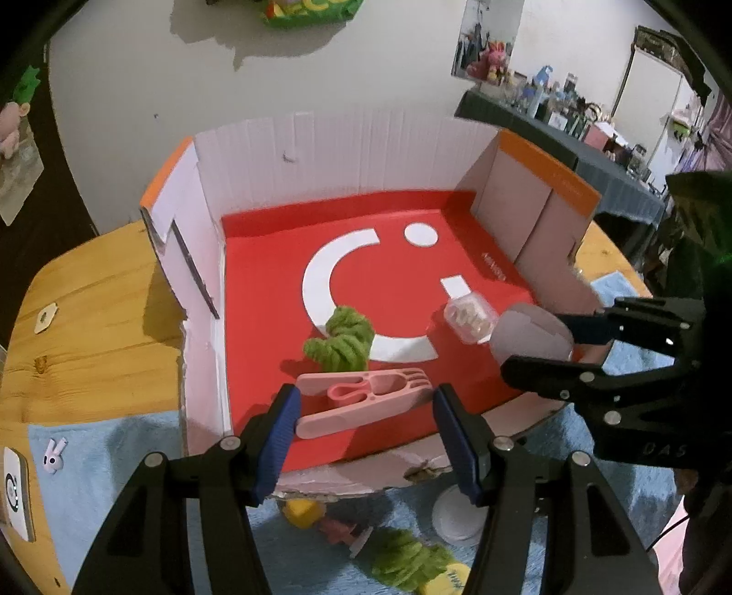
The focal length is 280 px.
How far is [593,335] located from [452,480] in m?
0.121

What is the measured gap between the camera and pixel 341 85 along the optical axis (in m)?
0.832

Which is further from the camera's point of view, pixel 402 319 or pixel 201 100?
pixel 201 100

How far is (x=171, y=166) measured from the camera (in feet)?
0.371

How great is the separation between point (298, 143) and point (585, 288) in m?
0.258

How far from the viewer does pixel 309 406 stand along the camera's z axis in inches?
5.91

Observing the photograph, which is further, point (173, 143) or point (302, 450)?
point (173, 143)

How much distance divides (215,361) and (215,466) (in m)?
0.119

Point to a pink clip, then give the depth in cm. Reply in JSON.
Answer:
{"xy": [361, 403], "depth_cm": 11.2}

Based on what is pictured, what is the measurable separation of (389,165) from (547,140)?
81.6 centimetres

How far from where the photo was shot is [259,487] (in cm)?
6.3

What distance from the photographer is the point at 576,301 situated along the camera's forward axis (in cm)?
18.6

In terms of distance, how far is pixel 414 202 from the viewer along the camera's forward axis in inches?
10.41

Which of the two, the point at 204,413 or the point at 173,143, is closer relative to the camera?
the point at 204,413

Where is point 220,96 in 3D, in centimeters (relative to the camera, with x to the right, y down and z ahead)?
(-56.4, -84.2, 72.3)

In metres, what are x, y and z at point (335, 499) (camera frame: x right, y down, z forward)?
(-0.013, 0.075, 0.097)

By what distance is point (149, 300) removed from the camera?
19.8 cm

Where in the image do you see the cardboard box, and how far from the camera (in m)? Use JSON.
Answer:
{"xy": [347, 156], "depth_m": 0.210}

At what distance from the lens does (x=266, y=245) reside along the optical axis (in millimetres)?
231
